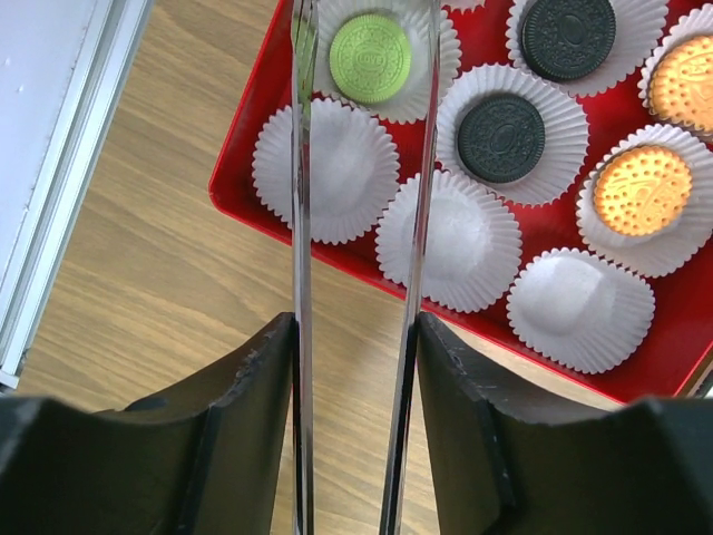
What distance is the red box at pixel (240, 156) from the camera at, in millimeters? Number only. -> 216
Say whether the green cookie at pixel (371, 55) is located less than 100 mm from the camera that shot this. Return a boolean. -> False
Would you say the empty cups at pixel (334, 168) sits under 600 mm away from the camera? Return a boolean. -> True
